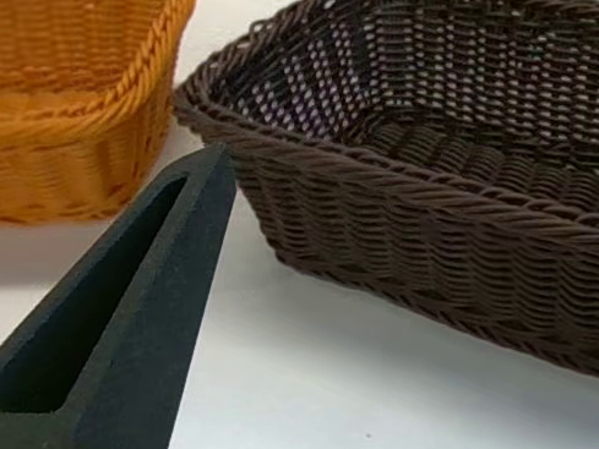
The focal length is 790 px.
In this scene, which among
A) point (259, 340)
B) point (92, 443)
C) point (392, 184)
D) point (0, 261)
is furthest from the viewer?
point (0, 261)

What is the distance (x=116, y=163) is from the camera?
1.307 ft

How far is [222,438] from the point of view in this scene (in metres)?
0.313

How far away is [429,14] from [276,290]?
174 mm

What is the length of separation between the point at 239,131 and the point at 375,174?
60 millimetres

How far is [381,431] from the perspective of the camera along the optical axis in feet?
0.990

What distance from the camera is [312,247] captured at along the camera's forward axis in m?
0.347

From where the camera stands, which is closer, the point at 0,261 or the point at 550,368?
the point at 550,368

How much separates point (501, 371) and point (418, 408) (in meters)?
0.038

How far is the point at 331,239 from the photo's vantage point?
1.090 ft

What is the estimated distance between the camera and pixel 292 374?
1.080ft

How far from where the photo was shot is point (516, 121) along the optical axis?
413 mm

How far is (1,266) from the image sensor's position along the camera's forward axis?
0.407 metres

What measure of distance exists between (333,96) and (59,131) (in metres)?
0.137

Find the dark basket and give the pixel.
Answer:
(533,181)

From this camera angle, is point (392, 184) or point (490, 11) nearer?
point (392, 184)

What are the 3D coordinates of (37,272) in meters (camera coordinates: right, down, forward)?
(-0.118, 0.022, 0.400)

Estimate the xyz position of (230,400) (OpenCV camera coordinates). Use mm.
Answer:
(-25, 69, 325)
